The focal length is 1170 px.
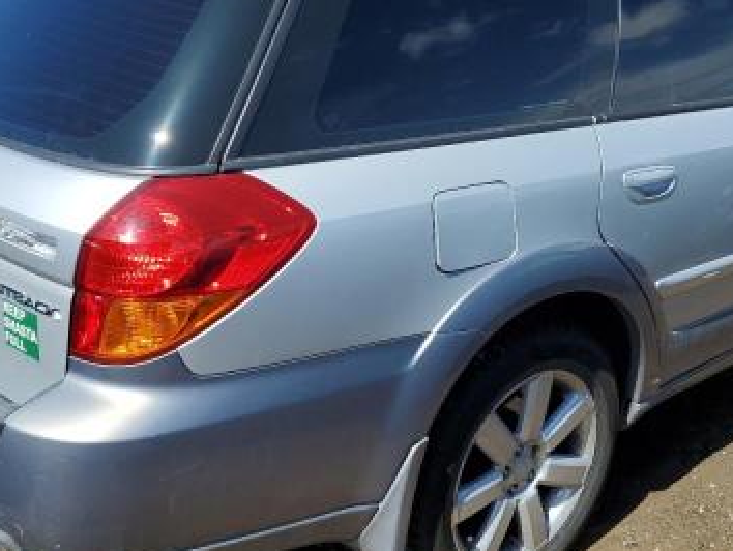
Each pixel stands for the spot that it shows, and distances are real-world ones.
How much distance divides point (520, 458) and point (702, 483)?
0.97m

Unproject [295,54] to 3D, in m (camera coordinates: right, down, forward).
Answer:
(-0.15, -0.45, 2.38)

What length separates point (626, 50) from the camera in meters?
3.01

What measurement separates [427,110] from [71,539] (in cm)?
115

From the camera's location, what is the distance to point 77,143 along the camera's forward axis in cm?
236

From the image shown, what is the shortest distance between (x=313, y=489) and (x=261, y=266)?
51cm

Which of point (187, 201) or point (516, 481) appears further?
point (516, 481)

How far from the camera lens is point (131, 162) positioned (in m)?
2.27

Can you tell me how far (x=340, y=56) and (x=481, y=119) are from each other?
1.28 feet

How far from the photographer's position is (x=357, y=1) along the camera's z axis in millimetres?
2504

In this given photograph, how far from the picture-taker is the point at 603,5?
2.98 metres

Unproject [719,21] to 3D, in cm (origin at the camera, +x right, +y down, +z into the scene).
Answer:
(102, -73, 331)

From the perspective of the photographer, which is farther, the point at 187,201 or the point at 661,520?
the point at 661,520

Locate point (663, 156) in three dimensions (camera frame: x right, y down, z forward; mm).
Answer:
(766, -307, 2967)

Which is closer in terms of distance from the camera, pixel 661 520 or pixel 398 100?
pixel 398 100

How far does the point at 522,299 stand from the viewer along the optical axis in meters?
2.61

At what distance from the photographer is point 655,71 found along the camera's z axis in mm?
3068

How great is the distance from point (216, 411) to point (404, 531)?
2.02ft

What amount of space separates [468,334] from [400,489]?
371 millimetres

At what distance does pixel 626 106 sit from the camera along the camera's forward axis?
9.70ft

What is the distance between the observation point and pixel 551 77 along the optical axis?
2.83 meters
